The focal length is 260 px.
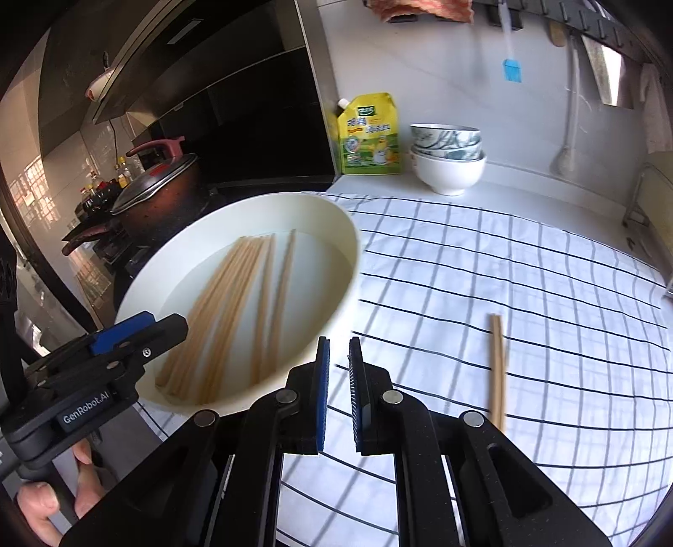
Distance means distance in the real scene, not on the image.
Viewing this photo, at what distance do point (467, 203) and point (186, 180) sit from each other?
0.469 metres

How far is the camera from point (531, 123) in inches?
11.78

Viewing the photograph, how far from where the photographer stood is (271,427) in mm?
63

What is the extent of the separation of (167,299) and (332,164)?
1.302 feet

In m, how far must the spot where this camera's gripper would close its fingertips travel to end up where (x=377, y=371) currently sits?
0.037

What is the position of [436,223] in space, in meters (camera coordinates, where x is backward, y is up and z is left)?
(-0.337, 0.090, -0.139)

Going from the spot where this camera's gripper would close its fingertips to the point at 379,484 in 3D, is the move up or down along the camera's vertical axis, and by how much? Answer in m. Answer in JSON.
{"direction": "down", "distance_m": 0.110}

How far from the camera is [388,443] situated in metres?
0.066

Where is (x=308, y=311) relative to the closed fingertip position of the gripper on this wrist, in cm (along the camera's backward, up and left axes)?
(-11.9, 1.3, 2.9)

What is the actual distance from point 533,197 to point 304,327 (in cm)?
47.7

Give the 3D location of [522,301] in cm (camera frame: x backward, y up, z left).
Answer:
(-23.3, -1.5, -20.4)

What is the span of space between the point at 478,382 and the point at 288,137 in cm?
53.7

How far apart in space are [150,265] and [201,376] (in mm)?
180

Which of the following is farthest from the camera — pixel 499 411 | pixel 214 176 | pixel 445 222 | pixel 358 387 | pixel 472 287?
pixel 214 176

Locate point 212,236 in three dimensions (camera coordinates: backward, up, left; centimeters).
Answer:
(-34.3, 7.5, 18.4)

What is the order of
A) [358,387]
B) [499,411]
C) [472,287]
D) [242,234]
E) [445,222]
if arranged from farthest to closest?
[242,234] > [445,222] > [472,287] > [499,411] > [358,387]

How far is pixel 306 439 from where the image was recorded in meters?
0.065

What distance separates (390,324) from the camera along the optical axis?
24.9cm

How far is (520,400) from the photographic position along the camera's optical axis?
0.167 metres

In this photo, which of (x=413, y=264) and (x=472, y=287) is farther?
(x=413, y=264)

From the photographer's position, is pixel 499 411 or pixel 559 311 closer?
pixel 499 411

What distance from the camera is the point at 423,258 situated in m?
0.304

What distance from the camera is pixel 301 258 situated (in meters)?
0.305

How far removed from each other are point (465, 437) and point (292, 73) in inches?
21.56

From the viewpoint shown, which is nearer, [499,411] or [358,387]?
[358,387]

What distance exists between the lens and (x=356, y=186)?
47.7cm

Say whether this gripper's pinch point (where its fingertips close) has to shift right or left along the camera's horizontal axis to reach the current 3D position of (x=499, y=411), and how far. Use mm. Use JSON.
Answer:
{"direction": "right", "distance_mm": 132}
